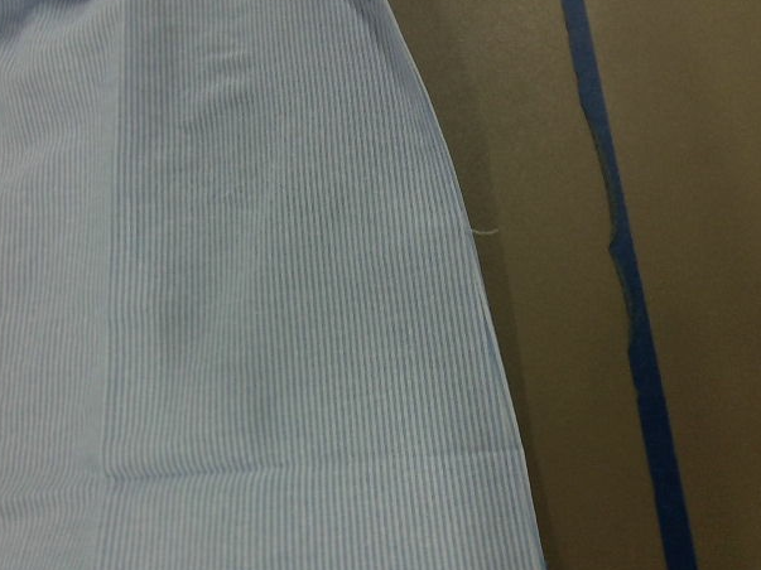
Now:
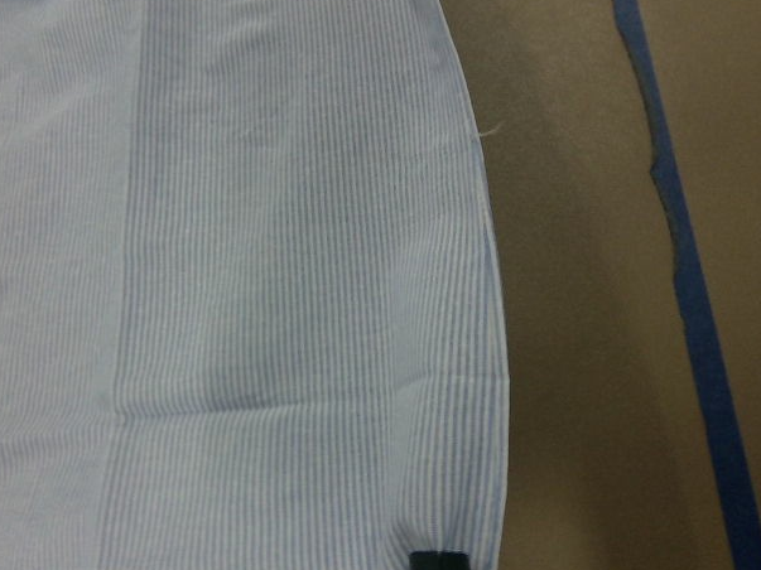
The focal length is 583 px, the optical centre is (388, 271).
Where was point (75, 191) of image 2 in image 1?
[53, 248]
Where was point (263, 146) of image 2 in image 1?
[244, 210]
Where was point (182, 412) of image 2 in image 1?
[169, 474]
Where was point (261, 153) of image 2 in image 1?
[242, 216]
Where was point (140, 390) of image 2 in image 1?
[128, 452]
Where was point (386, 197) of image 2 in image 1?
[365, 266]
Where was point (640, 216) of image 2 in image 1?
[599, 289]
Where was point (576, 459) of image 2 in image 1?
[540, 518]
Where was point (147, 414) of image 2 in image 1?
[135, 475]
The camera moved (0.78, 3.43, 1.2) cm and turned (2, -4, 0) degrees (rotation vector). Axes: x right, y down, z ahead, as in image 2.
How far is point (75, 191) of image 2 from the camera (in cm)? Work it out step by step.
Same point in image 1: (53, 248)
Lens distortion: small
With the camera's turn undone = (53, 248) rotated by (-2, 4, 0) degrees = (105, 269)
Parallax in y = 269 - 191 = 78 px
Pixels from centre = 269 - 271 = -2 px
Depth = (focal length · move down - pixels from centre · move ahead) / parallax = (583 · 3.43 - (-2) · 1.2) / 78 = (1999.69 - (-2.4)) / 78 = 2002.09 / 78 = 25.7 cm
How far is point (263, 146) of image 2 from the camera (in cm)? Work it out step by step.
Same point in image 1: (244, 210)
Lens distortion: small
With the camera's turn undone = (244, 210) rotated by (-2, 4, 0) degrees = (287, 231)
Parallax in y = 231 - 146 = 85 px
Pixels from centre = 231 - 271 = -40 px
Depth = (focal length · move down - pixels from centre · move ahead) / parallax = (583 · 3.43 - (-40) · 1.2) / 85 = (1999.69 - (-48)) / 85 = 2047.69 / 85 = 24.1 cm
